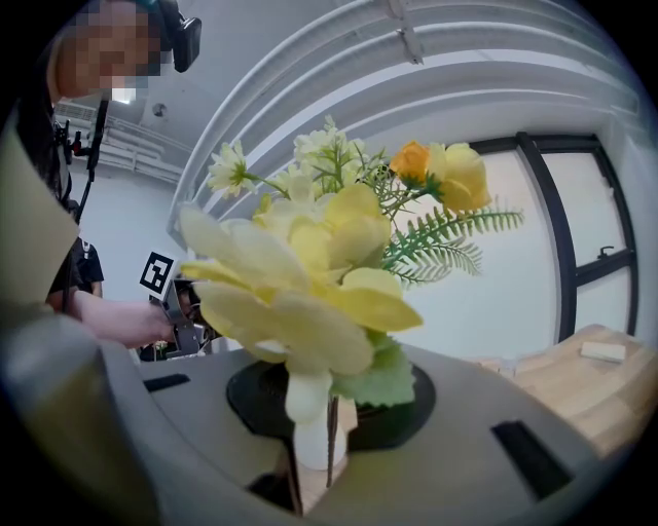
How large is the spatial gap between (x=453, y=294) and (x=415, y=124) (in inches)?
33.46

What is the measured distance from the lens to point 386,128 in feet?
1.89

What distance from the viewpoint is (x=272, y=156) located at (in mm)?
898

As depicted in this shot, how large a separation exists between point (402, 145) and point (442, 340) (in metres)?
1.05

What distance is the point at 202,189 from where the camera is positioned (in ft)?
3.59

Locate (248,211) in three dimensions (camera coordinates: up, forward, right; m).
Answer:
(0.445, 1.294, -0.759)

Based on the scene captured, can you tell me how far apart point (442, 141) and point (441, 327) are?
3.258 ft

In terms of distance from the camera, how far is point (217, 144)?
2.351ft

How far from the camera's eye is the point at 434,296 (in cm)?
72.0

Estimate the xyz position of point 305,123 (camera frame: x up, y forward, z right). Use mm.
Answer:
(767, 706, -142)

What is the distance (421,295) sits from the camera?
29.73 inches

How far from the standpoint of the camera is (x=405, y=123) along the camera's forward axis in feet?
1.74

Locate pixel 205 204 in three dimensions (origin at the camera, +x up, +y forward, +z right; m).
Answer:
(0.568, 1.308, -1.310)

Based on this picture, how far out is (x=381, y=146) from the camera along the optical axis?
0.68m

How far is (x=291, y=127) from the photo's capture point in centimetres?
71.9

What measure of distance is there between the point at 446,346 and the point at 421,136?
1.09 metres

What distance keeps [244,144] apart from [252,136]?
0.09 metres
